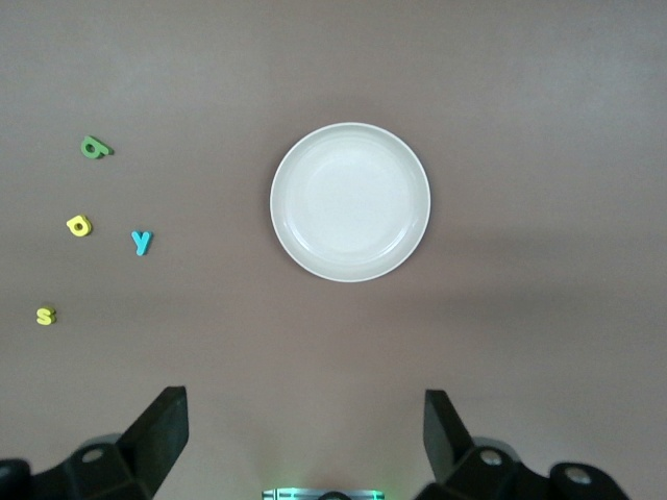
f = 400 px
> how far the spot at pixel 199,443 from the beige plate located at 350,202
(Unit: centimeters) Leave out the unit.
44.2
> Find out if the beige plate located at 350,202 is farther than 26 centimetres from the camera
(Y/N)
Y
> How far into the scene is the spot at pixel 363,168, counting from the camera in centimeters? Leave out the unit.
50.7
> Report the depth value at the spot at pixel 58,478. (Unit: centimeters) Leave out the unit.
10.1
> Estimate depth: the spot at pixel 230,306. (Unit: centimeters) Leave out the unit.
56.2
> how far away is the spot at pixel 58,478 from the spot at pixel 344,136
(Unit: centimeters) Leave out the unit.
44.4
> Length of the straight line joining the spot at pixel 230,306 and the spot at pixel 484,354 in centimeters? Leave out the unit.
36.7
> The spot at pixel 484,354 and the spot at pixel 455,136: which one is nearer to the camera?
spot at pixel 455,136
